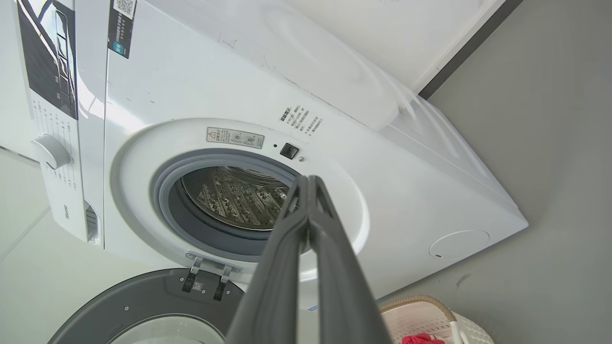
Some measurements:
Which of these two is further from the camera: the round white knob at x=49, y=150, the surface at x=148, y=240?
surface at x=148, y=240
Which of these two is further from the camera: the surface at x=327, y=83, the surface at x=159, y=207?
surface at x=159, y=207
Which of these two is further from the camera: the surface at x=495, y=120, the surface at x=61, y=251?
surface at x=61, y=251
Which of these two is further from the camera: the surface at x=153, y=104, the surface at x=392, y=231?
surface at x=392, y=231
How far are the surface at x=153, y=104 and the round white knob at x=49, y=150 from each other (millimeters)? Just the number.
218
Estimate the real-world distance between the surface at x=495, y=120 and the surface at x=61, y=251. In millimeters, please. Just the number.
1601
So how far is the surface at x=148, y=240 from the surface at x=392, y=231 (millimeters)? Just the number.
530
